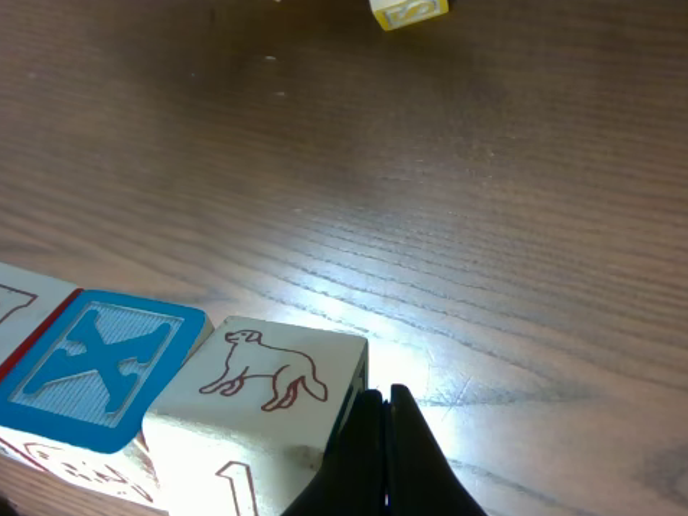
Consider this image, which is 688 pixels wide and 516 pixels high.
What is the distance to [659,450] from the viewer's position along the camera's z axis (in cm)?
21.5

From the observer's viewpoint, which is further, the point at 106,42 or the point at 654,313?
the point at 106,42

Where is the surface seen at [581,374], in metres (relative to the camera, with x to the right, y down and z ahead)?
(0.115, 0.056, 0.218)

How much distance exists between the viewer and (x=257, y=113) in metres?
0.239

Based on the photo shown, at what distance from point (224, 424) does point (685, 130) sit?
0.700 ft

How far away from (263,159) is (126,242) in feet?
0.324

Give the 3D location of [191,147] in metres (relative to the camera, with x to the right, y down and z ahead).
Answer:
(-0.081, -0.059, 0.253)

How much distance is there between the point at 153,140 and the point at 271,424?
0.719 feet

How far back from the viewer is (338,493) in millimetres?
62

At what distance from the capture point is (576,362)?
21.8 centimetres

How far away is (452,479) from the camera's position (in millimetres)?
65

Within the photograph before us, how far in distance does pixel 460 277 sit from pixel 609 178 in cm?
8.0

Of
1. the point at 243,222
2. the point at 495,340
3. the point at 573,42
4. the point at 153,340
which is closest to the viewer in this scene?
the point at 153,340

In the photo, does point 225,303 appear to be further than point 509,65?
Yes

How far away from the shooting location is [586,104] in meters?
0.197

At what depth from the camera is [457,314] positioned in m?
0.229

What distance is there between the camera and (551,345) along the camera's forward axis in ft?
0.720

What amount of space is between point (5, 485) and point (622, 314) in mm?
409

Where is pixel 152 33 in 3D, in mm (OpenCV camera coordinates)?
(-99, -117, 247)

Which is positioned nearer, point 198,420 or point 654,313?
point 198,420

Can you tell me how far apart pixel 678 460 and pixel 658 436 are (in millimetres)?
15

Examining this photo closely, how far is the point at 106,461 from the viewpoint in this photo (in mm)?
91

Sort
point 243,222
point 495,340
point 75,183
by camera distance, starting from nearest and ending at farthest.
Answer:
point 495,340
point 243,222
point 75,183
